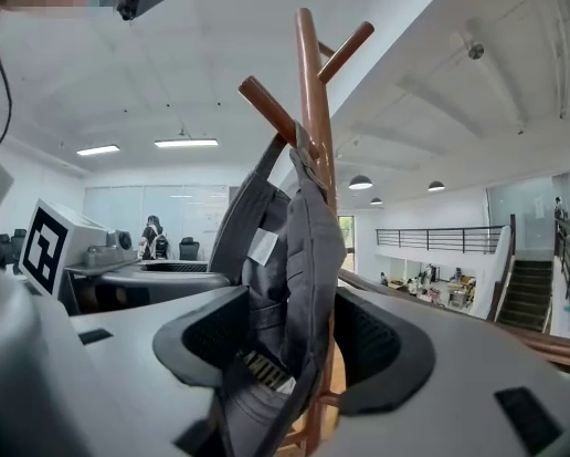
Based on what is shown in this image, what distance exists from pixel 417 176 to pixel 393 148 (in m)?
2.468

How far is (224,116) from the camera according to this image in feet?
9.778

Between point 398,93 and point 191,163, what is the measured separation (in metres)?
4.773

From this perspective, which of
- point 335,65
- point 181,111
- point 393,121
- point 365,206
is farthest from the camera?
point 365,206

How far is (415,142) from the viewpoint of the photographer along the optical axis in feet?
12.737

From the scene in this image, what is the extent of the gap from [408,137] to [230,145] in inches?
194.56

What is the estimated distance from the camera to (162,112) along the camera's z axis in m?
2.517

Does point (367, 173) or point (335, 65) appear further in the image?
point (367, 173)

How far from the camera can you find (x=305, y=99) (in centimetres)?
16.1

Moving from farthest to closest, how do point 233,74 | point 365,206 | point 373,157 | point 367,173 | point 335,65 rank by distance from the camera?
point 365,206 → point 367,173 → point 373,157 → point 233,74 → point 335,65

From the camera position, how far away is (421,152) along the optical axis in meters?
4.354

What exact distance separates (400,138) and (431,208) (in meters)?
3.541

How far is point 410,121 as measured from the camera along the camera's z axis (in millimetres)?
2988

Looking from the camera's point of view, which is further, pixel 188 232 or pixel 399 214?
pixel 399 214

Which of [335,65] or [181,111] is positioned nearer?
[335,65]

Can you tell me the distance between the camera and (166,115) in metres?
2.628

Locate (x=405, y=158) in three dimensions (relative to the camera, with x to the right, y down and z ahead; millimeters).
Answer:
(4371, -2418, 4932)

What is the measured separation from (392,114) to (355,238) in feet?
20.937

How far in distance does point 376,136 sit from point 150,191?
592.2 centimetres

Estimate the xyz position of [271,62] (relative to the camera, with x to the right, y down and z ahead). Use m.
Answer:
(-0.222, -2.407, 1.785)

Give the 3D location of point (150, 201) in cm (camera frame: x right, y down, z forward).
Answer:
(-322.9, -56.2, 341.1)

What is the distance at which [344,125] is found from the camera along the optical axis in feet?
4.038

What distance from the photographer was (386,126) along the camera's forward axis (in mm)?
3344
